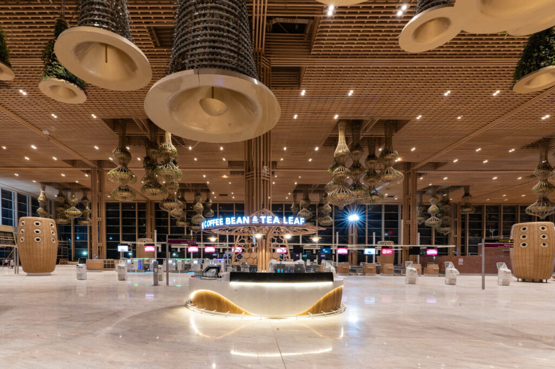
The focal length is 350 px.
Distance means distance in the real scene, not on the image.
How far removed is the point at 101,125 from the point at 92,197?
7.71 meters

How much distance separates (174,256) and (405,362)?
33163 mm

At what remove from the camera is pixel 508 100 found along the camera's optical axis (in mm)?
11703

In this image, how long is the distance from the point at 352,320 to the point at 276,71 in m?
7.40

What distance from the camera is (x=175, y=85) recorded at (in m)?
1.90

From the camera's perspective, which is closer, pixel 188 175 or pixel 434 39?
pixel 434 39

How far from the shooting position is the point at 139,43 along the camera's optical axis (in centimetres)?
840

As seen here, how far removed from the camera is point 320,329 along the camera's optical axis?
20.0 ft

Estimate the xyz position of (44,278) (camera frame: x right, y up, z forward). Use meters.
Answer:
(-10.52, -4.25, 15.73)

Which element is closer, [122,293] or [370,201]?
[122,293]

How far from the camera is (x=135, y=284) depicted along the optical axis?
13430 mm

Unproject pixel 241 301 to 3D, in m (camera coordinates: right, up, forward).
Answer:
(-0.73, -2.42, 7.17)

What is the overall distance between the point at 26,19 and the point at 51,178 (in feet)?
68.3

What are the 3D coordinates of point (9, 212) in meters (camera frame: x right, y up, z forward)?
(-22.60, -2.35, 29.34)

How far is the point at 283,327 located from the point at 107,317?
353 cm

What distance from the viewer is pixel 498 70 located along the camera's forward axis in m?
9.70

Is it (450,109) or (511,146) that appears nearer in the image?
(450,109)

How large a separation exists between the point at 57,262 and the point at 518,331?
116 ft

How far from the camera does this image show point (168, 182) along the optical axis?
14.0 metres

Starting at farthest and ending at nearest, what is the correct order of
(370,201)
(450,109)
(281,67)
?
(370,201) > (450,109) > (281,67)

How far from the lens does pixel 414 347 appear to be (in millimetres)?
4988

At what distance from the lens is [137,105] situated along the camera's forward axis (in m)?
12.2

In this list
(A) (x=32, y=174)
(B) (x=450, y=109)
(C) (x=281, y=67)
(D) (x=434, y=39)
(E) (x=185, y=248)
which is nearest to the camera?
(D) (x=434, y=39)
